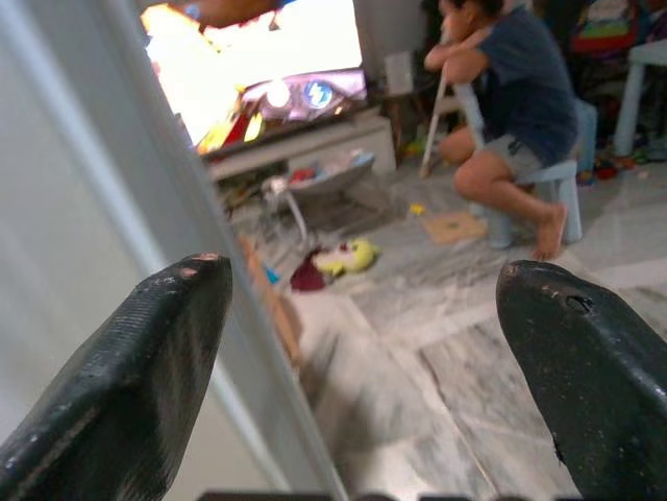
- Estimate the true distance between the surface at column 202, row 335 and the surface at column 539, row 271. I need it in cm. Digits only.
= 6.7
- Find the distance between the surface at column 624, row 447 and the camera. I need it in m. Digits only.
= 0.062
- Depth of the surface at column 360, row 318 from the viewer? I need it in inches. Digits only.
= 54.0
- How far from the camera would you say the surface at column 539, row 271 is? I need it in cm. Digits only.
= 8.4
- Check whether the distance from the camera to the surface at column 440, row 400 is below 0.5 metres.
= no
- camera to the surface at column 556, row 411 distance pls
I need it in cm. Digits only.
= 8.0
